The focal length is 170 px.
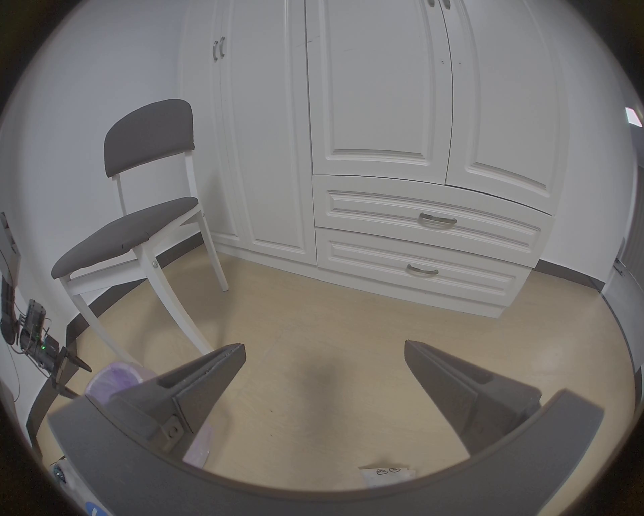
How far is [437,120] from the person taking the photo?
12.50 inches

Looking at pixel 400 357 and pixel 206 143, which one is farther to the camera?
pixel 206 143

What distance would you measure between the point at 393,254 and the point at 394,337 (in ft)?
0.90

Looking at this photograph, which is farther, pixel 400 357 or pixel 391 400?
pixel 400 357

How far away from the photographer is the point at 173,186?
33.78 inches

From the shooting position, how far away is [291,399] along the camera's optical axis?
0.37 m

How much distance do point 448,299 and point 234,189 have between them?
99.4 cm

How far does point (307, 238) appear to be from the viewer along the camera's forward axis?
0.68 m

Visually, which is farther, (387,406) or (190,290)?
(190,290)

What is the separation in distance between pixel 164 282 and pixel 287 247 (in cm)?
51.4

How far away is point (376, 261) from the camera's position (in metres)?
0.60

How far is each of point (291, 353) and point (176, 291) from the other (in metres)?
0.70

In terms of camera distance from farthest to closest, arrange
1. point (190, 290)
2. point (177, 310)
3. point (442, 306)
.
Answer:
point (190, 290) > point (442, 306) > point (177, 310)

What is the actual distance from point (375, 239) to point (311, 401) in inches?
20.16

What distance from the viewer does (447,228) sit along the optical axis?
43.8 centimetres

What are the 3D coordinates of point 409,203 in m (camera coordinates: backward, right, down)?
(-0.453, 0.251, -0.157)

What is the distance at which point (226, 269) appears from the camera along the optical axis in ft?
2.88

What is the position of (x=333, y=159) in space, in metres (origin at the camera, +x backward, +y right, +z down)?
(-0.480, 0.037, -0.296)

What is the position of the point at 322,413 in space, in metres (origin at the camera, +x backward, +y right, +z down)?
(-0.337, 0.002, 0.377)

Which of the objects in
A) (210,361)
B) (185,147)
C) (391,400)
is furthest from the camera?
(185,147)

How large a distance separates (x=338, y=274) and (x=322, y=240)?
162mm

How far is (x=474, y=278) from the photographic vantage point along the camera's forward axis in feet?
1.54

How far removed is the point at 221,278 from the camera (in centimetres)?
69.6
